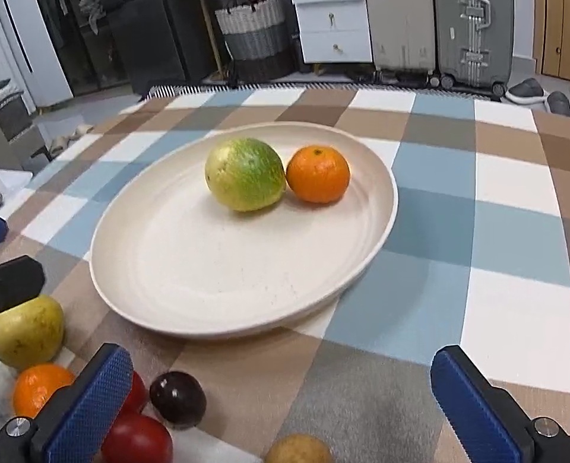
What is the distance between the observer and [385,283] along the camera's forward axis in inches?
7.41

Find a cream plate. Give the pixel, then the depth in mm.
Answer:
(206, 278), 209 mm

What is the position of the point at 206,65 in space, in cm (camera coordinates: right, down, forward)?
(-47.7, -102.8, 205.3)

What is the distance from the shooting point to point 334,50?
1.592 m

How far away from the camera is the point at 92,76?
7.959 ft

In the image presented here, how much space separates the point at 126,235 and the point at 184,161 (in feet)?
0.267

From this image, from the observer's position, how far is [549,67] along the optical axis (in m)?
1.497

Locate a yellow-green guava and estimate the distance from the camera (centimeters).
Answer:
(244, 174), 21.6 centimeters

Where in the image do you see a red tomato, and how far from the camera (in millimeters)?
[138,444], 117 millimeters

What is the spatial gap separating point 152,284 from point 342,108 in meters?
0.258

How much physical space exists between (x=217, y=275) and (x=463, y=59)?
5.189ft

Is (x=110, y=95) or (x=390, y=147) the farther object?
(x=110, y=95)

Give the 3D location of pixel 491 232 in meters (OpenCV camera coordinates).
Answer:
(0.128, 0.000, 0.201)

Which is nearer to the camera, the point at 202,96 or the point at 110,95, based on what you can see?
the point at 202,96

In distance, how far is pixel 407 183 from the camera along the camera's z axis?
250 millimetres

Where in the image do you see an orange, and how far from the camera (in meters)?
(317, 174), 0.221 meters

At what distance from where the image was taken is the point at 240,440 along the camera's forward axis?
13.7 centimetres

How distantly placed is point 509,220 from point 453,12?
1463mm

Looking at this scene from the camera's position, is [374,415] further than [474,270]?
No

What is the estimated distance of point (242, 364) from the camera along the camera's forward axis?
6.57 inches

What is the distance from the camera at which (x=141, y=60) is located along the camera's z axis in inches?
79.86
